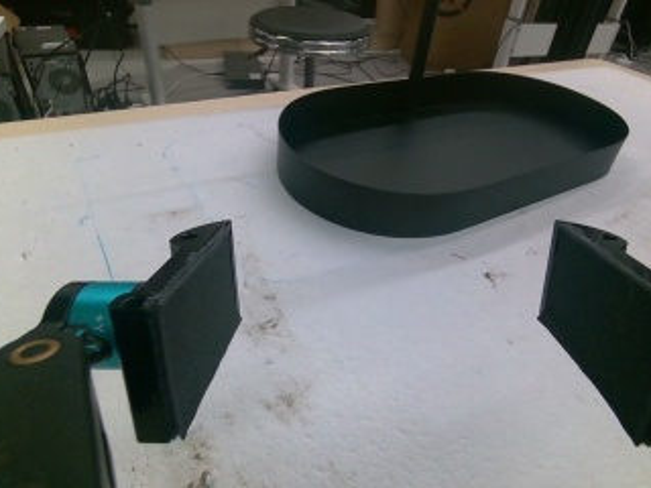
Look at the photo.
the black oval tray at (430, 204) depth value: 244mm
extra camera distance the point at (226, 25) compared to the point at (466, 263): 1496mm
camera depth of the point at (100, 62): 2127mm
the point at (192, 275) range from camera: 81mm
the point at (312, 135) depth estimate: 339mm
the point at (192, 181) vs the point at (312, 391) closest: The point at (312, 391)
